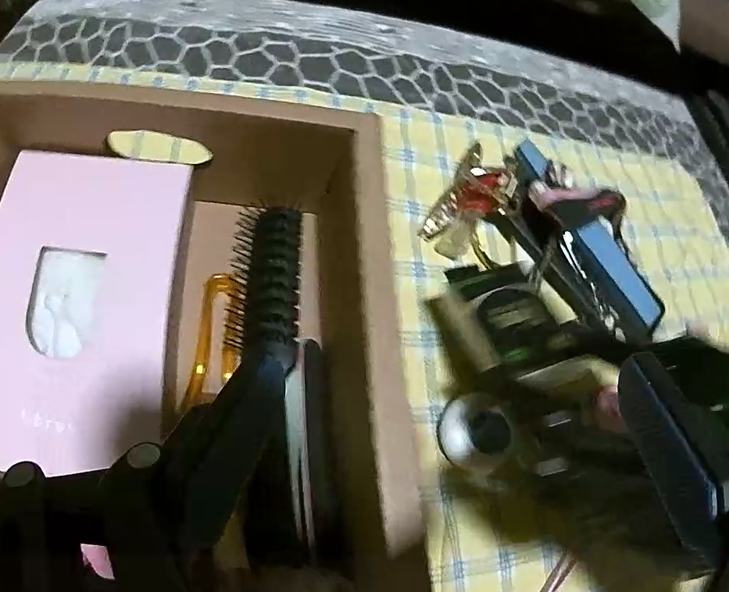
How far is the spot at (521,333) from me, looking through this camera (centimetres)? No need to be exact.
23 centimetres
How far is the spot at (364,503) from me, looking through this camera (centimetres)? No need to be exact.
18 centimetres
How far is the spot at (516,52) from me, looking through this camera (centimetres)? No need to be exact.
45 centimetres
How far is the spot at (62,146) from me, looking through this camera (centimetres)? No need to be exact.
22 centimetres
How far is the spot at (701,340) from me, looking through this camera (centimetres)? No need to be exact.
21 centimetres
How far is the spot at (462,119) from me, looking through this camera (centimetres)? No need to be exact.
37 centimetres
